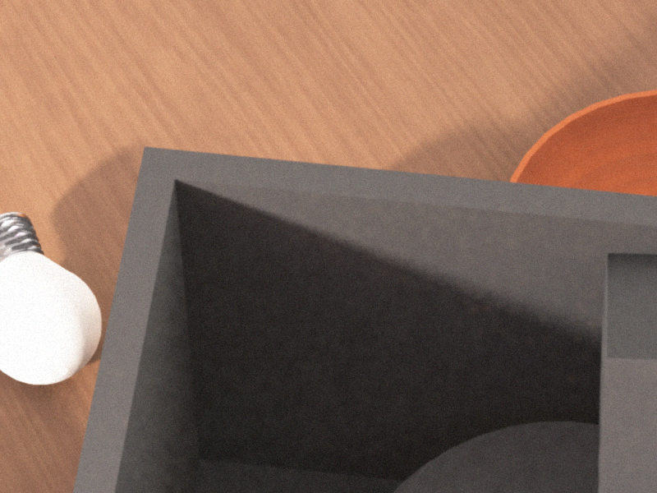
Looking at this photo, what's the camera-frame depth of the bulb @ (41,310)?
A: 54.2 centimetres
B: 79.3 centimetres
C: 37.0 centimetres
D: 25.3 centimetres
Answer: B
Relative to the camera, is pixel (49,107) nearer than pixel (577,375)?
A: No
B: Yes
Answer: A
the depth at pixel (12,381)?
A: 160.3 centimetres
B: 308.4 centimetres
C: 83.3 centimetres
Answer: C
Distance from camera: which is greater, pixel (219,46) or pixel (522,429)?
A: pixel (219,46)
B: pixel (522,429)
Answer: A
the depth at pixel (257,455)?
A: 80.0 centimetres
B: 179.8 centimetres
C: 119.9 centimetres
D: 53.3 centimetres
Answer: A
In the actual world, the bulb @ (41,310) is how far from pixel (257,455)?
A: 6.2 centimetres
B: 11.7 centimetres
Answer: B
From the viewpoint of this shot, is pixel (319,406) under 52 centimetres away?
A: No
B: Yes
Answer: A
